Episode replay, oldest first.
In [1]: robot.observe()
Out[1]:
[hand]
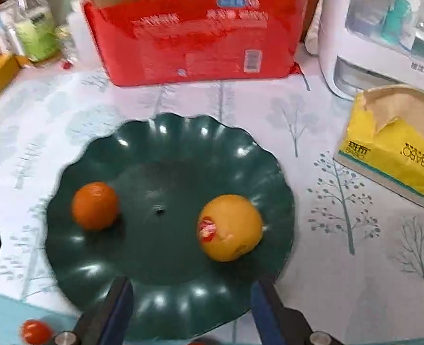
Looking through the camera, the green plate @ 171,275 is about 237 millimetres away.
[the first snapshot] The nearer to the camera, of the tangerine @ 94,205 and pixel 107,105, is the tangerine @ 94,205.
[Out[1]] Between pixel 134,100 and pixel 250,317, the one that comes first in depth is pixel 250,317.
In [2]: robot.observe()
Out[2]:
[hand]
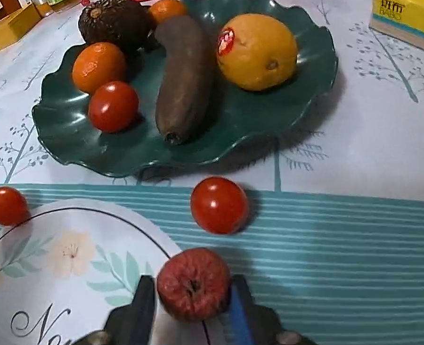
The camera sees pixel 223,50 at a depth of 169 millimetres.
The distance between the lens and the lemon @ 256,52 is 161 millimetres.
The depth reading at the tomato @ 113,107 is 175 millimetres.
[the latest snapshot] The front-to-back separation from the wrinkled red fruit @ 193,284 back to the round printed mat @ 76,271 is 34 millimetres.
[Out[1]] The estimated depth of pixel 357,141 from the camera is 284 millimetres.
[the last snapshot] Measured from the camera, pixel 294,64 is 174 millimetres away.
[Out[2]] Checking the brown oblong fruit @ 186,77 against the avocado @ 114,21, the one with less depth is the brown oblong fruit.
